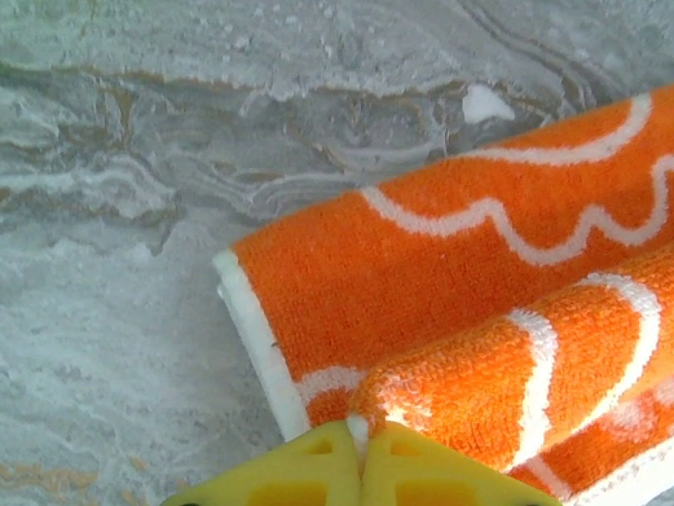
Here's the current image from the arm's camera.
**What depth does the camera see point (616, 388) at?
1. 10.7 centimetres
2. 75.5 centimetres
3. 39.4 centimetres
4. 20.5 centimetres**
1.

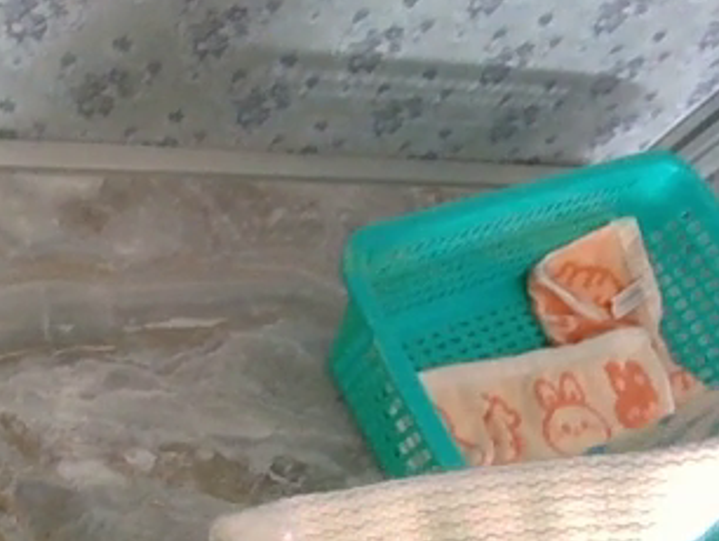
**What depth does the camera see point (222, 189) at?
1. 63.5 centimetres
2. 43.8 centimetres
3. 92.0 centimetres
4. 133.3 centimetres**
1.

